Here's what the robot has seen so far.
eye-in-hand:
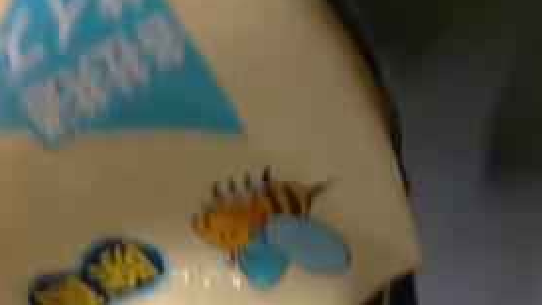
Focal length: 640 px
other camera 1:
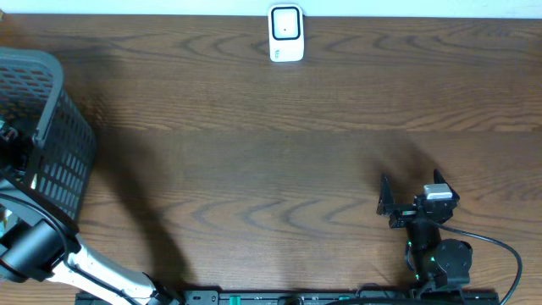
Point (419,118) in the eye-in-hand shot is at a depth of 12.4 cm.
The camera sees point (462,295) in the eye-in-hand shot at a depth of 13.6 cm.
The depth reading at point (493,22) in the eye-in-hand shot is 11.9 cm.
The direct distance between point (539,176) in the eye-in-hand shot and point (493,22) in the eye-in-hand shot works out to 3.1 cm.
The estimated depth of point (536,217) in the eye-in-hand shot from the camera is 13.1 cm.
